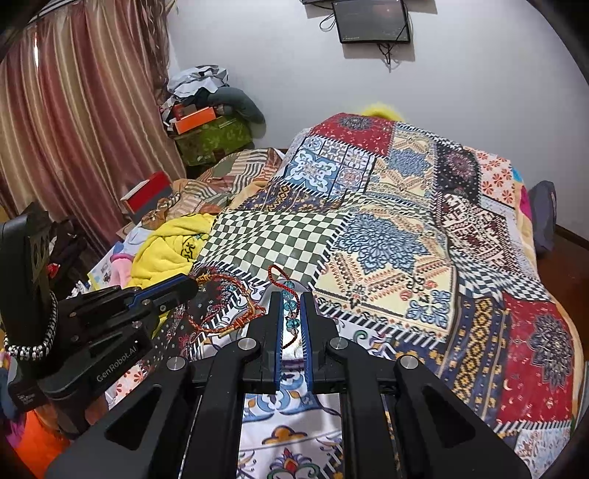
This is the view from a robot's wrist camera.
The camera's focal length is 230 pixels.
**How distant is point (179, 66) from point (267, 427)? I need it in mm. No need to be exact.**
About 2428 mm, straight-line.

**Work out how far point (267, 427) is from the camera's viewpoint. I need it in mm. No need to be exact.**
Looks like 167 mm.

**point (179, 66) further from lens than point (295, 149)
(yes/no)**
yes

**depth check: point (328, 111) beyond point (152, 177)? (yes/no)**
yes

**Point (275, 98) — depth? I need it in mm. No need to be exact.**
The camera is 1381 mm from point (275, 98).

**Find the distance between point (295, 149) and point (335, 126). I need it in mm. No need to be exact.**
Looks like 152 mm.

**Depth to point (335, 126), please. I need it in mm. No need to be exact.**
621 mm, roughly.

